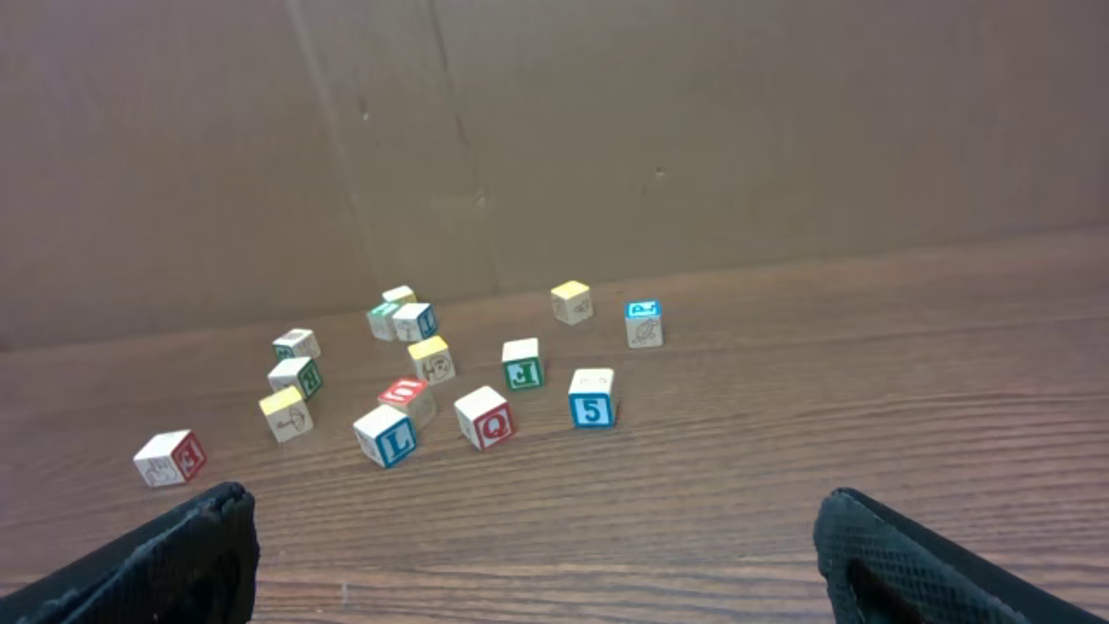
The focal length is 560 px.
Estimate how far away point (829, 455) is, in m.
0.339
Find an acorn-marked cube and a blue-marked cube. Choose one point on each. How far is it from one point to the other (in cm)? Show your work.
Acorn-marked cube: at (170, 458), depth ~ 42.0 cm
Blue-marked cube: at (595, 380), depth ~ 40.4 cm
Gap in the image plane ~ 32.4 cm
Depth gap = 42.0 - 40.4 = 1.6 cm
Distance = sqrt(gap in the image plane**2 + depth gap**2) = sqrt(32.4**2 + 1.6**2) = 32.4 cm
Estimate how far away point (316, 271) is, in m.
0.680
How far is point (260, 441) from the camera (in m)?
0.469
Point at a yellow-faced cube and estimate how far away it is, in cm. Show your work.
Position in the image: (434, 363)
Edge pixels: (425, 339), (439, 382)
Span in the image = sqrt((439 - 425)**2 + (382 - 339)**2) = 45 px
True span ~ 4.0 cm
Distance from the camera = focal length * true span / span in the image = 560 * 4.0 / 45 = 49.8 cm
